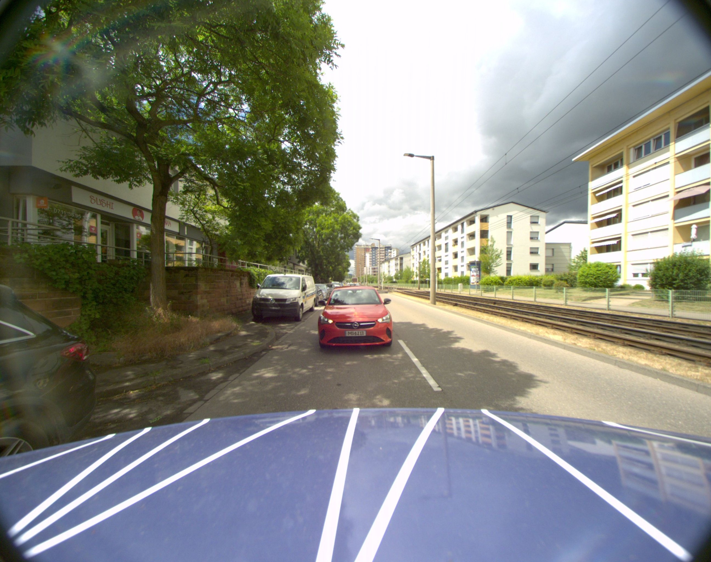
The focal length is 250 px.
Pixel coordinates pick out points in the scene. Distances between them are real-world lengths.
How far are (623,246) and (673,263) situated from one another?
13.1 metres

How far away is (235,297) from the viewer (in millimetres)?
10210

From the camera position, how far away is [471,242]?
147 ft

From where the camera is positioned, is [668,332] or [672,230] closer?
[668,332]

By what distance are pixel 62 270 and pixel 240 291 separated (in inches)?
262

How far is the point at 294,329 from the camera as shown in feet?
29.6

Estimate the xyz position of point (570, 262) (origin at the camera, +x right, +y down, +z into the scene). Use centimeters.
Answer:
(3793, -373, 4436)

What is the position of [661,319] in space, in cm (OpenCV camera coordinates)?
(1269, 147, 1040)

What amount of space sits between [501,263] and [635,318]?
113 ft

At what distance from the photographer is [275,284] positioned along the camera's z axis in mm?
11371

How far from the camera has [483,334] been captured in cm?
764

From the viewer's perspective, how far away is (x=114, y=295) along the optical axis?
5972 millimetres

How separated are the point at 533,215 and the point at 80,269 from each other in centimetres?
5337

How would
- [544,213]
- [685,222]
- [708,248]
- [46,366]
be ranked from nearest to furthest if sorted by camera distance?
[46,366]
[708,248]
[685,222]
[544,213]

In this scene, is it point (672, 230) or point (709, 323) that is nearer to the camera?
point (709, 323)

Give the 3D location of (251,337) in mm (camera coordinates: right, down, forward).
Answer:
(-2965, 1518, 7010)

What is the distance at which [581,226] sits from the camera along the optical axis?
42704 mm

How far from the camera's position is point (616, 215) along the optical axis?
23.6 m

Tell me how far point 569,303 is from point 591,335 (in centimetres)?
948

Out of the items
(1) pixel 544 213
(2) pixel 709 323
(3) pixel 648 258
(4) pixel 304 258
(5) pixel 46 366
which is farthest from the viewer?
(1) pixel 544 213

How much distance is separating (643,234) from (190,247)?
3504 cm

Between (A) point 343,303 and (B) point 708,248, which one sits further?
(B) point 708,248

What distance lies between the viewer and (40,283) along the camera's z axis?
379 centimetres
